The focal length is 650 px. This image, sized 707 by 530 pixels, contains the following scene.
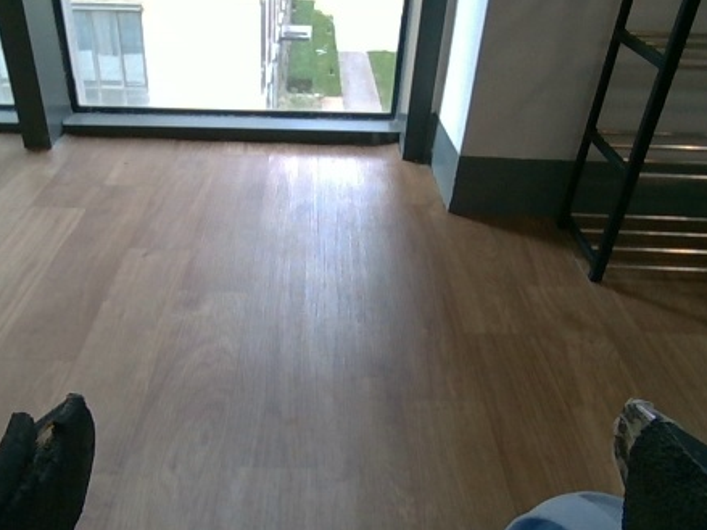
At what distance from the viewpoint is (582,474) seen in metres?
0.697

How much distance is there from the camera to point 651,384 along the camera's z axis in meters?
0.832

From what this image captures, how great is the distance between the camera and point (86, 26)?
1.437m

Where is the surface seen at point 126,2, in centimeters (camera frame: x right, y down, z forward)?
(-51.2, -59.2, 141.7)

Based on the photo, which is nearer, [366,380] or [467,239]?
[366,380]

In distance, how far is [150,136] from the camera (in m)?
1.494

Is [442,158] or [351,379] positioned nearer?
[351,379]

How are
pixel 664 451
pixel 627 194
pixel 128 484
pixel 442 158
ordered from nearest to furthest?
pixel 664 451
pixel 128 484
pixel 627 194
pixel 442 158

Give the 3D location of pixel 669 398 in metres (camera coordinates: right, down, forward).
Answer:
(0.381, 0.163, 0.812)

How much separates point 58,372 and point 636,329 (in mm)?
777

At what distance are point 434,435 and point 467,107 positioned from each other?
1.982ft

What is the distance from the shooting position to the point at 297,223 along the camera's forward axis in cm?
115.9

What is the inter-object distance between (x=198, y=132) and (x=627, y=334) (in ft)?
3.354

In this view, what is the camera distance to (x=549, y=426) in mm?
752

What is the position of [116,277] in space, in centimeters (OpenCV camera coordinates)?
(-36.4, 2.0, 95.8)

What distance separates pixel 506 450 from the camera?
717mm

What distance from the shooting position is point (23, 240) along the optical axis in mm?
1043

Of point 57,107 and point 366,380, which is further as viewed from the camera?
point 57,107

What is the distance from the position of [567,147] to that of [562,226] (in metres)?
0.140

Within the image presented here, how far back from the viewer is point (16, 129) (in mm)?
1507

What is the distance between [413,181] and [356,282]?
0.424m

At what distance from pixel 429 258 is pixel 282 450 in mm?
478

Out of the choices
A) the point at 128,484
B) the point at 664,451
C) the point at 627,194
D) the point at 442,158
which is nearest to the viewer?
the point at 664,451
